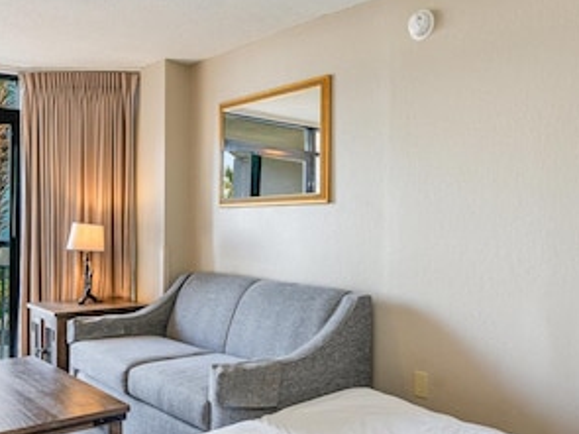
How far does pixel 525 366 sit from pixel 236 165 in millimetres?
2195

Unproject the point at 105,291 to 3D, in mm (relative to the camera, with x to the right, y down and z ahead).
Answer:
(-1400, 568, 4401)

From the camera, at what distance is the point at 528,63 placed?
2.35m

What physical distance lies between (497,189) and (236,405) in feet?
4.64

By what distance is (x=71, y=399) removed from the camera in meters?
2.46

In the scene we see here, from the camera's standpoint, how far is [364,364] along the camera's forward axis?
2852mm

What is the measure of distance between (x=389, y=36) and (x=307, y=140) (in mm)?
755

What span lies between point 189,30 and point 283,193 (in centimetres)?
113

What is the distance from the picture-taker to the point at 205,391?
256 cm

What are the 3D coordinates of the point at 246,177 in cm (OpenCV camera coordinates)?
(-28, -25, 377)

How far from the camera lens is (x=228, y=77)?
3945mm

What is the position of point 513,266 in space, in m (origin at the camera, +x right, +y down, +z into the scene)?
(0.92, 0.20, 2.38)

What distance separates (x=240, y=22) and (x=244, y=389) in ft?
6.85

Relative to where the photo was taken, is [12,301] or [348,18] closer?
[348,18]

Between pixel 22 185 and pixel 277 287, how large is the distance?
226 cm

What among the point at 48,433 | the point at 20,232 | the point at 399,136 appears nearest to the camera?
the point at 48,433

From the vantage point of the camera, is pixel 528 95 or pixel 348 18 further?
pixel 348 18

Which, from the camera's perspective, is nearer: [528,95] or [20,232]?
[528,95]

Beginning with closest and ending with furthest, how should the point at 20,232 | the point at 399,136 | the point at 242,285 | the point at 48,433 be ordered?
the point at 48,433 < the point at 399,136 < the point at 242,285 < the point at 20,232

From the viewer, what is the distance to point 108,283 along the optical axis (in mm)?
4425

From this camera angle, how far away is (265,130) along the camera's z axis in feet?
11.9

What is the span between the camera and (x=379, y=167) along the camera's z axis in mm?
2949

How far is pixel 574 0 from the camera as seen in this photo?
2224 mm
